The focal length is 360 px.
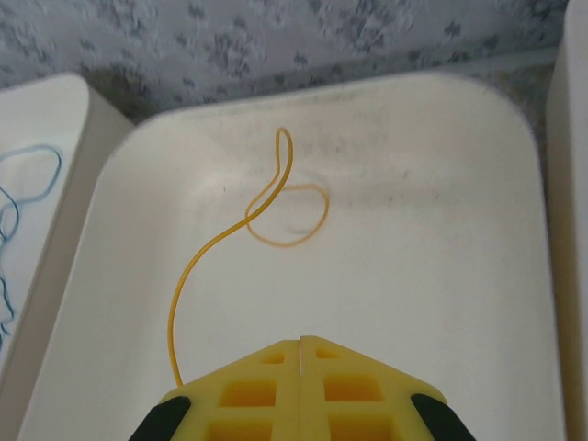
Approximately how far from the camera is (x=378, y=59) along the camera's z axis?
0.284 metres

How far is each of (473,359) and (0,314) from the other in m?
0.416

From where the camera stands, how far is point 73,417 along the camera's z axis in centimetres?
21.8

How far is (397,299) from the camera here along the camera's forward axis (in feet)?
0.707

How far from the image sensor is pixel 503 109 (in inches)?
6.09

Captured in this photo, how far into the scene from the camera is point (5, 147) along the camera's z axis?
1.320 feet

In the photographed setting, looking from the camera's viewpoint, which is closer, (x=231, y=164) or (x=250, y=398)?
(x=250, y=398)

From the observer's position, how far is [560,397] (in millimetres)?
116

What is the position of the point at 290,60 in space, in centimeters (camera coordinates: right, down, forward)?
(-0.4, -13.3, 29.6)

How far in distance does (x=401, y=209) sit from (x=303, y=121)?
0.085 metres

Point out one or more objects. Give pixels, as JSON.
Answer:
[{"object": "yellow cable", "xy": [208, 247]}]

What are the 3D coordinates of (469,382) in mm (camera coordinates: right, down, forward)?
(91, 85, 186)

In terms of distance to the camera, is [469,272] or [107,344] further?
[107,344]

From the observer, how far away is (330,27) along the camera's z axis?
260 millimetres

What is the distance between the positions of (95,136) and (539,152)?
1.018ft

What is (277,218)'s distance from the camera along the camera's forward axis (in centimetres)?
26.6

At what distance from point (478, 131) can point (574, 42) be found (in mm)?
49
